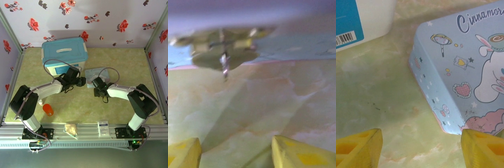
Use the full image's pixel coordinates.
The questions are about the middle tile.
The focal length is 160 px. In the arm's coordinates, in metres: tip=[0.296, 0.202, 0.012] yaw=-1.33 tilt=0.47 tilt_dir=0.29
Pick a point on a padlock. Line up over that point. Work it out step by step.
Padlock: at (223, 53)
Spot straight below the gripper: (235, 143)
Gap right in the picture ≈ -0.002 m
Gap up in the picture ≈ 0.047 m
Picture right, in the arm's axes = (cos(yaw), sin(yaw)) = (cos(-1.33), sin(-1.33)) = (0.238, -0.971)
Picture up, in the arm's axes = (-sin(yaw), cos(yaw)) = (0.971, 0.238)
Move = gap right × picture right + gap up × picture up = -0.002 × (0.238, -0.971) + 0.047 × (0.971, 0.238) = (0.045, 0.013) m
Target = tip + move = (0.296, 0.202) + (0.045, 0.013) = (0.341, 0.215) m
Length of the move = √(0.045² + 0.013²) = 0.047 m
Lined up already (within 0.02 m)? 0.047 ≥ 0.02, so no
